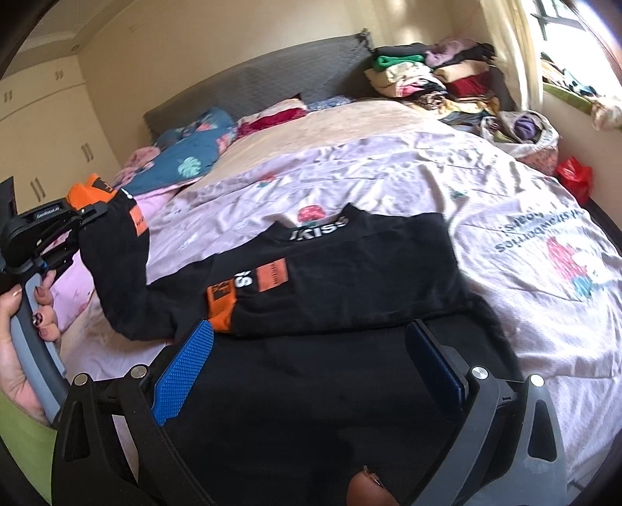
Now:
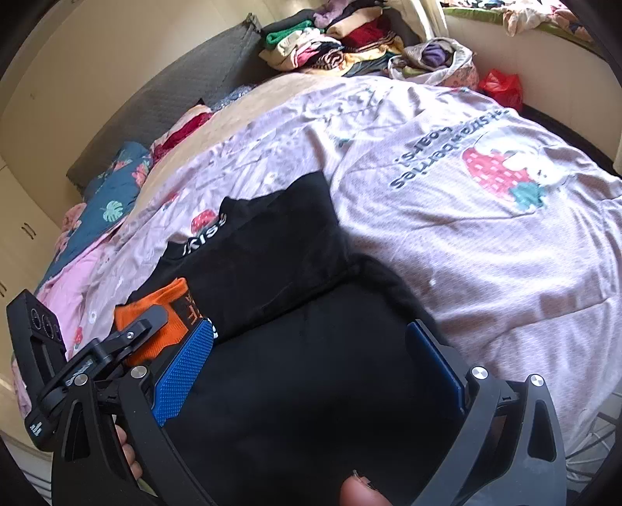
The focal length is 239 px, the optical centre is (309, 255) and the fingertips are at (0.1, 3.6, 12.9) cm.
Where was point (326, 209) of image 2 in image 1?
[450, 250]
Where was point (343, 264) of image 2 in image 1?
[462, 298]
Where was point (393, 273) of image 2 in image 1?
[495, 316]
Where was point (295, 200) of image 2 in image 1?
[424, 232]
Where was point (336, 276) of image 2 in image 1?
[454, 306]
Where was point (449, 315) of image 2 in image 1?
[524, 355]
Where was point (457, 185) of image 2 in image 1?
[540, 264]
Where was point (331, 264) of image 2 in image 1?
[453, 295]
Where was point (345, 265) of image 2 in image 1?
[464, 299]
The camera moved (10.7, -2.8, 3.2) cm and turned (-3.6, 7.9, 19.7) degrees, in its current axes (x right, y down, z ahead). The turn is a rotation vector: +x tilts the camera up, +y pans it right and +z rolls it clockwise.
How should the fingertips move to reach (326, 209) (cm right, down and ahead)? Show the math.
Same point in image 1: (450, 250)
Lens distortion: too large to triangulate
Depth: about 24.8 cm
Right of the camera: about 1.9 cm
Down from the camera: about -4.7 cm
From the fingertips = (right, down, depth) - fingertips = (1.9, -4.7, 24.8) - (0.1, 3.6, 12.9) = (1.8, -8.3, 11.9) cm
Would closing now pinch that exact spot? no
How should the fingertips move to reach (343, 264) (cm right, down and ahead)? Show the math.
Same point in image 1: (462, 298)
Lens distortion: too large to triangulate
Depth: about 20.4 cm
Right of the camera = (x - centre x) * depth / focal length = (343 - 309) * 20.4 / 239 = 2.9 cm
Down from the camera = (y - centre y) * depth / focal length = (264 - 255) * 20.4 / 239 = 0.8 cm
From the fingertips = (right, down, depth) - fingertips = (2.9, 0.8, 20.4) - (0.1, 3.6, 12.9) = (2.8, -2.8, 7.5) cm
Would closing now pinch that exact spot? no
